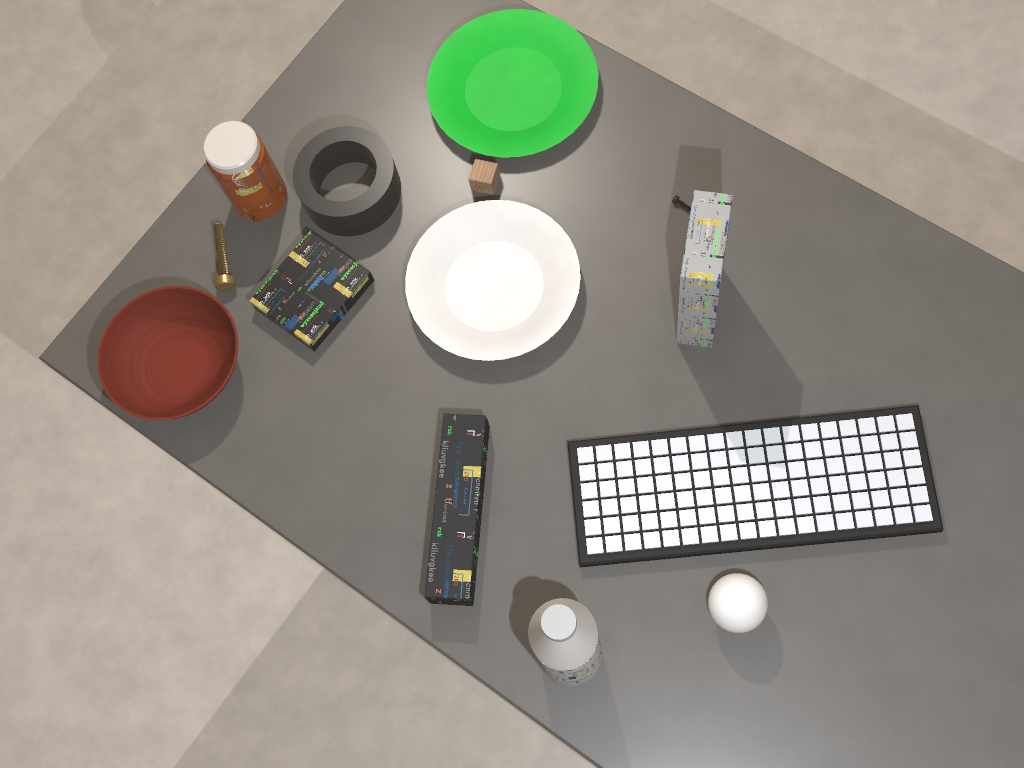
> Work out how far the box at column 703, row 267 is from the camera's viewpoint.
1.21 meters
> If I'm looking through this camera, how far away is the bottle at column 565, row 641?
1.11 meters
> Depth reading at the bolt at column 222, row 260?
1.44 meters
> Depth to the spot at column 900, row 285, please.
1.37 meters
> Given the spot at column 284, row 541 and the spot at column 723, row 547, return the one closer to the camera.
the spot at column 723, row 547
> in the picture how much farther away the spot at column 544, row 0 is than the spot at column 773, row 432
1.24 meters
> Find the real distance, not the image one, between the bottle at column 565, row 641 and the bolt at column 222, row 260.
0.61 meters
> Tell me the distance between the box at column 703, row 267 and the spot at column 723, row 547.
0.28 meters
